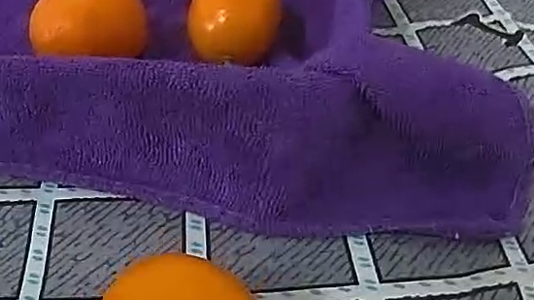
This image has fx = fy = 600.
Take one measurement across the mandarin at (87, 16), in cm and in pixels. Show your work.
Real span ~ 3.9 cm
Endpoints: (30, 16), (147, 16)
Apparent span = 147 - 30 = 117 px
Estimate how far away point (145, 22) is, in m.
0.190
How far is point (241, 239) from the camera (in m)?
0.155
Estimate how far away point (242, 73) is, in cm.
14.5
